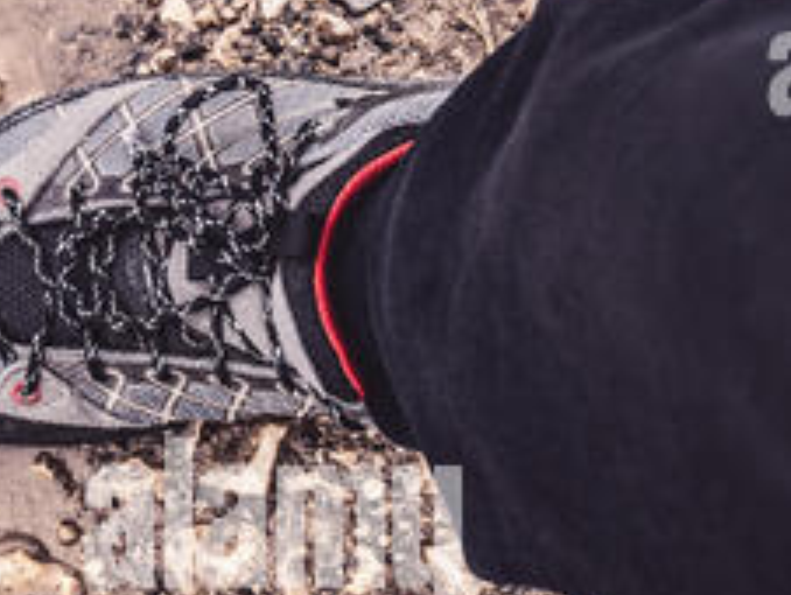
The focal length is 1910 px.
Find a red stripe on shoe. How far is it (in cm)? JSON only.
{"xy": [327, 253], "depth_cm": 54.7}
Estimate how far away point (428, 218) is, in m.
0.481
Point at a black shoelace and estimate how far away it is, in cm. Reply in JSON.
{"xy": [155, 229], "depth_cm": 59.1}
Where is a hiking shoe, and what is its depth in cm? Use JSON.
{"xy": [110, 264], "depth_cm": 59.4}
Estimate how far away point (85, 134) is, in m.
0.607
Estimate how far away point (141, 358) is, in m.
0.596
